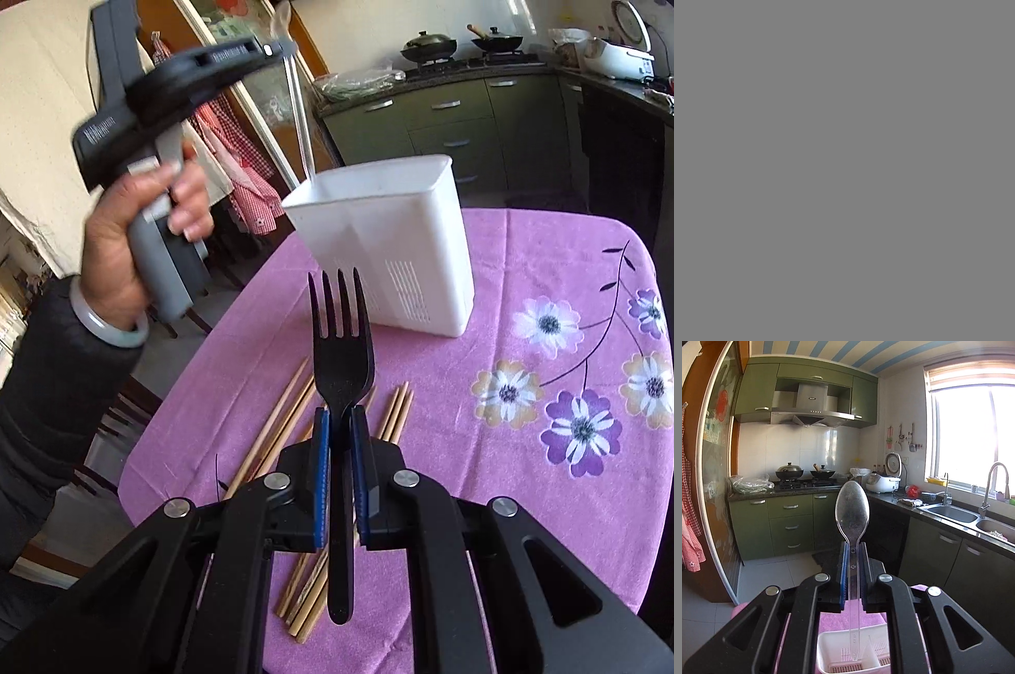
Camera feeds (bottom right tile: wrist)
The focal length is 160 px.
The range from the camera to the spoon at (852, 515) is 0.13 m.
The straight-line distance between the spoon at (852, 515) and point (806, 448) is 2.03 m.
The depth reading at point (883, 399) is 1.71 m.
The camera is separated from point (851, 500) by 0.13 m.
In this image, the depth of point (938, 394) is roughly 1.17 m.
